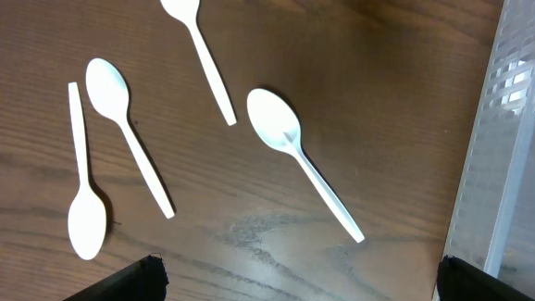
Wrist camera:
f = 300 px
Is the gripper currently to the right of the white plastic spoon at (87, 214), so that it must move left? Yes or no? yes
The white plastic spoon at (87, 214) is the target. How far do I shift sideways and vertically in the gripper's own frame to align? 19.9 cm to the left / 9.2 cm down
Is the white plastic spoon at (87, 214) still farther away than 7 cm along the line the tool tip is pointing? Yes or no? yes
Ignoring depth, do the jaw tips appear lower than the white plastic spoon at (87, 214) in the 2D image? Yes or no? yes
